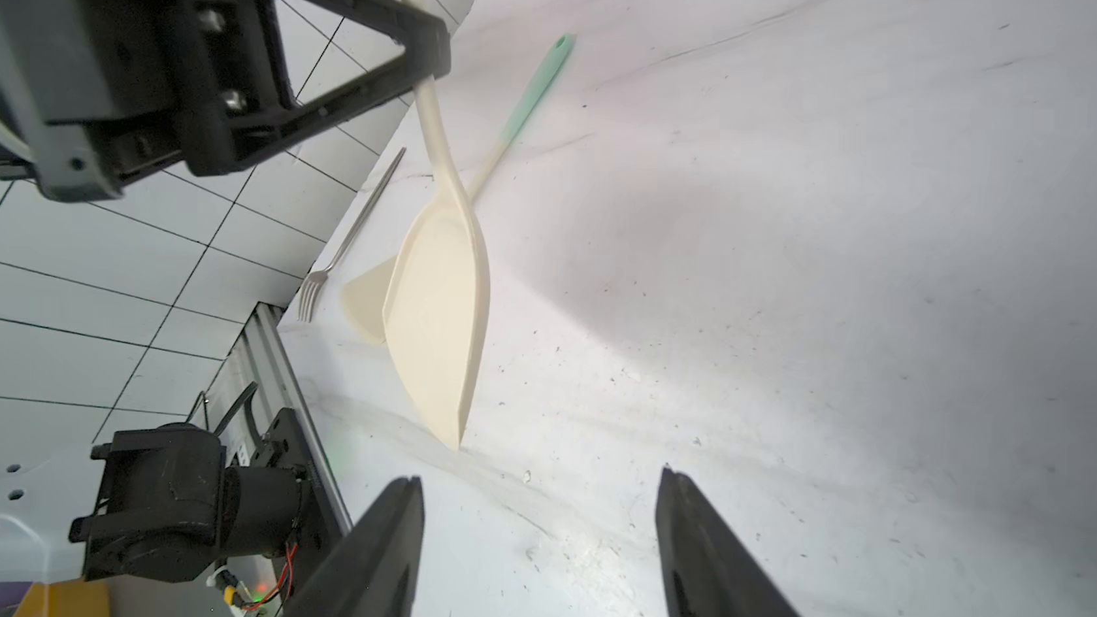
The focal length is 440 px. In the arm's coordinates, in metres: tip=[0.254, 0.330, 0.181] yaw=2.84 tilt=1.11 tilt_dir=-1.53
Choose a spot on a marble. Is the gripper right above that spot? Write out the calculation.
Marble: at (829, 204)
Where the gripper would land: (728, 519)
Gap right in the picture ≈ 0.082 m
Gap up in the picture ≈ 0.137 m
Picture right, in the arm's axes = (cos(yaw), sin(yaw)) = (cos(2.84), sin(2.84)) = (-0.955, 0.297)
Picture up, in the arm's axes = (-sin(yaw), cos(yaw)) = (-0.297, -0.955)
Move = gap right × picture right + gap up × picture up = 0.082 × (-0.955, 0.297) + 0.137 × (-0.297, -0.955) = (-0.119, -0.106) m
Goal = tip + move = (0.254, 0.330) + (-0.119, -0.106) = (0.135, 0.224) m
Length of the move = √((-0.119)² + (-0.106)²) = 0.159 m
Lined up (within 0.02 m)? 0.159 ≥ 0.02, so no
